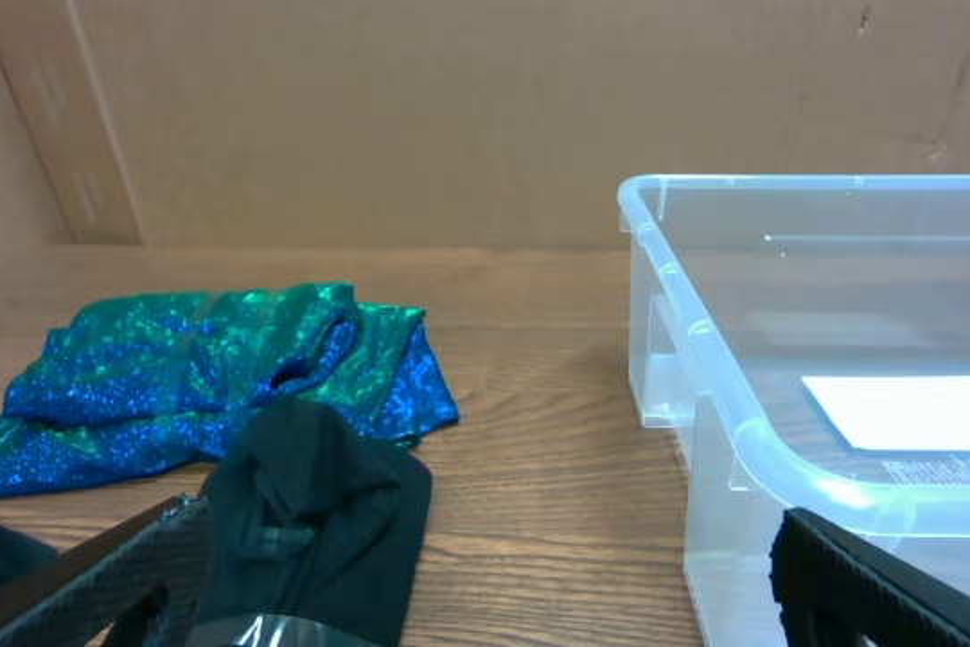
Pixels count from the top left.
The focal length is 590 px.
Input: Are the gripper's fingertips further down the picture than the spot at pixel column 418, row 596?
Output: No
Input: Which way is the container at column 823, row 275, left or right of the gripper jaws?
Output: Right
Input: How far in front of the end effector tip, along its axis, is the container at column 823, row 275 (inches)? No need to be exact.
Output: 11 in
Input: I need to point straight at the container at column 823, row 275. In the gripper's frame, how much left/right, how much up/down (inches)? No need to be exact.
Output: Right 9 in, down 3 in
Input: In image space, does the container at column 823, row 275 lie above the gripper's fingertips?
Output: Yes
